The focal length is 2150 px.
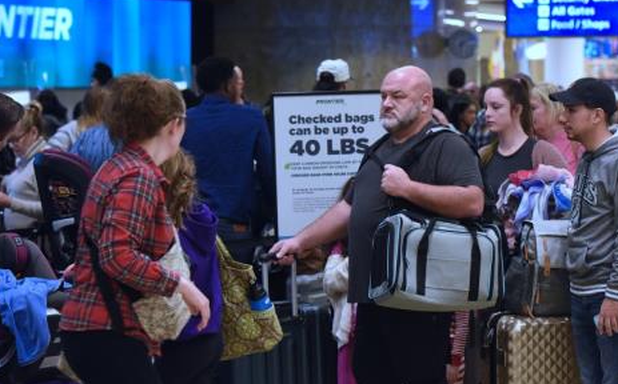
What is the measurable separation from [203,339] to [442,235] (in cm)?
107

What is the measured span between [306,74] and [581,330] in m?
23.2

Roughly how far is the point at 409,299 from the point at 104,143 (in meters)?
4.84

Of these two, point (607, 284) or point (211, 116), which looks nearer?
point (607, 284)

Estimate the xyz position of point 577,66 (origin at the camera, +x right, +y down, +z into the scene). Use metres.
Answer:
(4.31, -2.02, 34.47)

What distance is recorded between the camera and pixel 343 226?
28.1 feet

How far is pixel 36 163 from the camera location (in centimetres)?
1212

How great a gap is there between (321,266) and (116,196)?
12.2ft

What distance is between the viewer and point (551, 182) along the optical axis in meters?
9.55

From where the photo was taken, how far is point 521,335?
30.6 feet

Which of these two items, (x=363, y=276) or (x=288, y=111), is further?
(x=288, y=111)

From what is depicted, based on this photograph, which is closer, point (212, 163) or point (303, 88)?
point (212, 163)

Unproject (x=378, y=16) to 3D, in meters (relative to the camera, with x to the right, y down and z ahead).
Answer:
(1.02, -2.58, 31.51)

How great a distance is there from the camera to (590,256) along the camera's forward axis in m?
8.66

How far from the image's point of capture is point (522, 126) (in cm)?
1060

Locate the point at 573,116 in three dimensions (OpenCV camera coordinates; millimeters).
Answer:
(1085, -310, 8813)

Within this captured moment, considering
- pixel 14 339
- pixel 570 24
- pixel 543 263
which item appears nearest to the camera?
pixel 14 339

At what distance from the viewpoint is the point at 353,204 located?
26.9ft

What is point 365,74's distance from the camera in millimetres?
31371

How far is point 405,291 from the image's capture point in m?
7.58

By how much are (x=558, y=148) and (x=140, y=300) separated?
5292mm

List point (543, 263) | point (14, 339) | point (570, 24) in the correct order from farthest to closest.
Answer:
point (570, 24) > point (543, 263) > point (14, 339)

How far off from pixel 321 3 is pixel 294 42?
0.70 m
